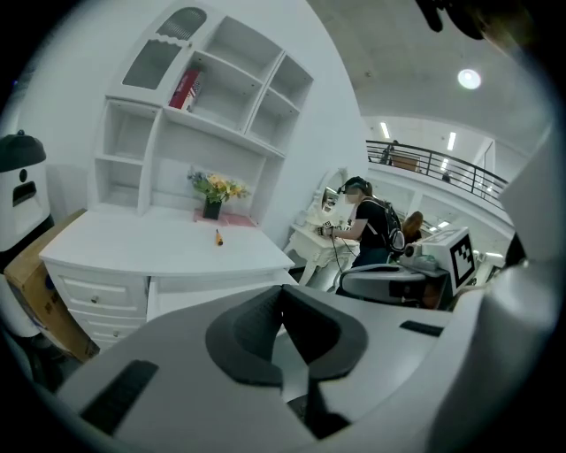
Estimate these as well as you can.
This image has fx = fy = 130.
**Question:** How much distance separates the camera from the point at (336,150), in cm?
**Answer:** 141.9

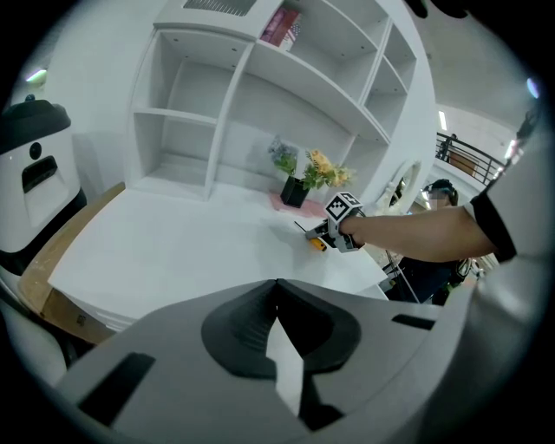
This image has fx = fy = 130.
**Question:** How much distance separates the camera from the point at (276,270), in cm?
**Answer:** 29.8

